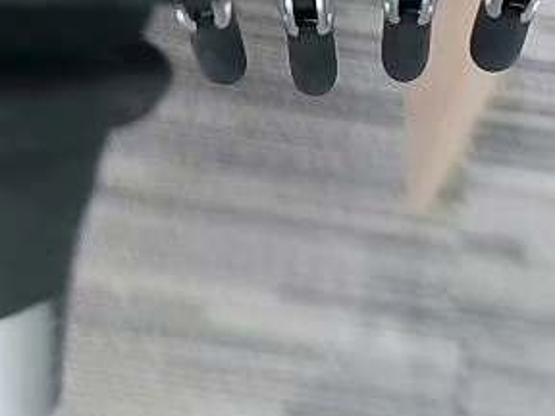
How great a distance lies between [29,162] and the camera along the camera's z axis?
2.19 inches

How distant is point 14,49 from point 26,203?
0.014m

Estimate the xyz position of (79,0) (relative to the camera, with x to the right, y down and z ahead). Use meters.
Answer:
(-0.017, -0.018, 0.053)

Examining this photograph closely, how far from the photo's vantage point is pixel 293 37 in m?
0.178

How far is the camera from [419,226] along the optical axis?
63.0 cm

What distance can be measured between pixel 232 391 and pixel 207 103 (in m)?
0.316

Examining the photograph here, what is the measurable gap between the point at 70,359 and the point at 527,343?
0.474m

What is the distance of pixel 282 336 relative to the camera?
2.062ft

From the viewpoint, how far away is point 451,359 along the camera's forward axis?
60.4cm

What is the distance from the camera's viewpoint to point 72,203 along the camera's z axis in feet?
0.208

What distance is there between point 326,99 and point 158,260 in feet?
0.836

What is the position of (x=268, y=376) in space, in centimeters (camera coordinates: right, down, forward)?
(-0.9, 17.4, 62.3)

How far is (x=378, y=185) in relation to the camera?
642mm

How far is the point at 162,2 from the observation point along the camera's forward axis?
0.198 ft

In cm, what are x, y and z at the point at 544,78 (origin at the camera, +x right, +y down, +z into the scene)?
(28.5, -13.9, 64.3)

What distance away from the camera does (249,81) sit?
683 mm

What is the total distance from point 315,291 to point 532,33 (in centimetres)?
36.6
